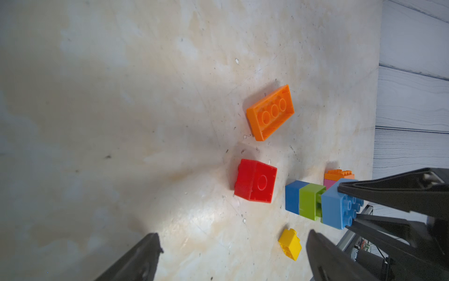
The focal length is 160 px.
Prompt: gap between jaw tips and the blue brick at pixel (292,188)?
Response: It measures 5.0 inches.

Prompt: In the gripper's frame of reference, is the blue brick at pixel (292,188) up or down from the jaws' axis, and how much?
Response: Go 1.6 inches down.

